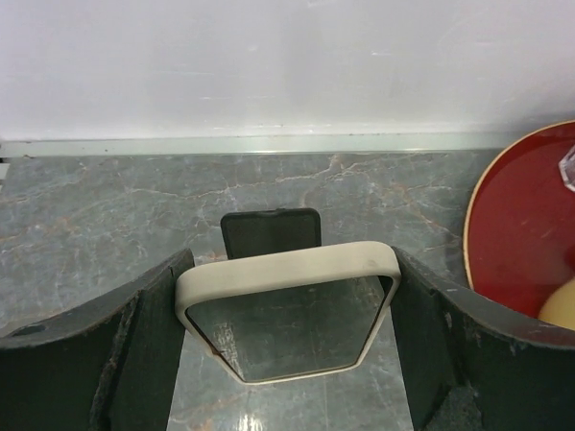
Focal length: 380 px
### distance from camera to the cream rubber case @ column 289, row 312? (in metres) Return JSON.
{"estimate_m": 0.133}

### The cream rubber case @ column 289, row 312 is how far from the small black phone stand @ column 272, row 232? (in metres) Return JSON.
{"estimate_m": 0.126}

### From where this photo was taken, how far away is point column 570, row 38? (in metres) Return JSON.
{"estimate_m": 0.299}

### How far is the small black phone stand @ column 272, row 232 from me, looking through this camera? (in metres) Return JSON.
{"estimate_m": 0.257}

### Tell me if point column 340, row 363 is beyond 0.09 meters from the camera. Return JSON.
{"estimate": true}

### For this image, determine the depth of point column 58, row 356. (in metres) Return JSON.
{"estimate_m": 0.063}

### Roughly how far is point column 570, row 38 from point column 290, row 94 in the actual scene? (in metres) Return JSON.
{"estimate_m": 0.244}

### Need depth of point column 335, row 83 from the camera. (in metres) Return JSON.
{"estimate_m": 0.358}

